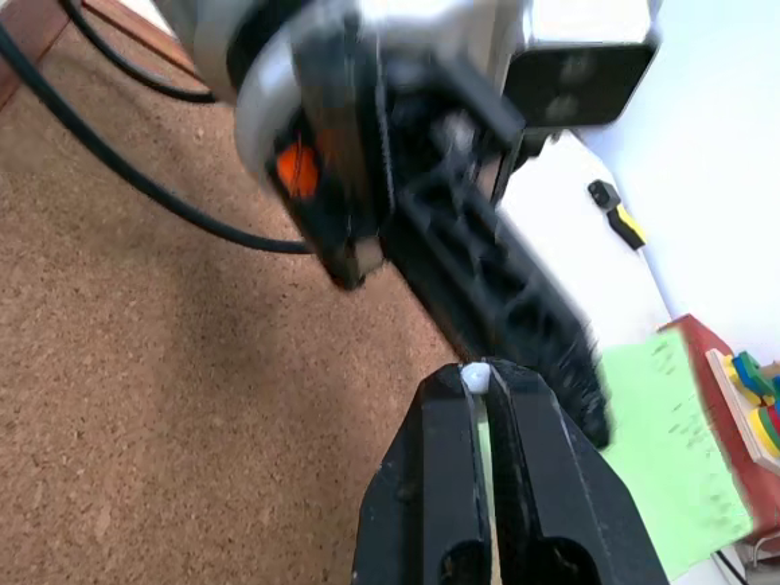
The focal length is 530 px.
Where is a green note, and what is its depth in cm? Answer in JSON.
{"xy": [704, 498], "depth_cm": 13.9}
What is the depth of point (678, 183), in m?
0.819
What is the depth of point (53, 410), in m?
0.146
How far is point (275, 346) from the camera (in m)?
0.213
